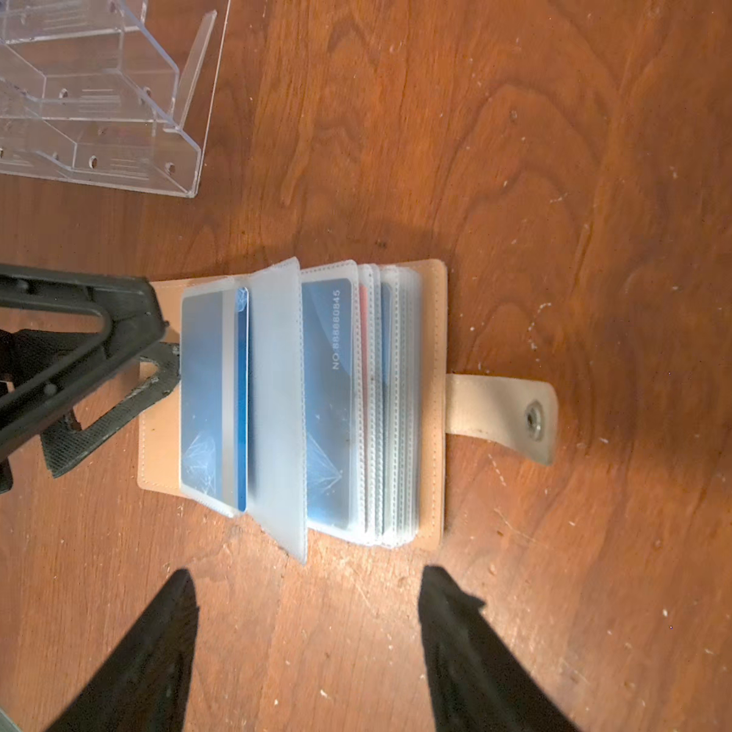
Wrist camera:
[request] Please give the horizontal and the vertical move that line up the jaws with the blue VIP credit card located at (x=329, y=316).
a. right 0.5 cm and up 3.5 cm b. right 0.5 cm and down 3.5 cm
[reply] a.
[request] Along the gripper's forward direction, how far do the fingertips have left to the blue VIP credit card located at (x=329, y=316)?
a. 5.2 cm b. 7.6 cm
[reply] b.
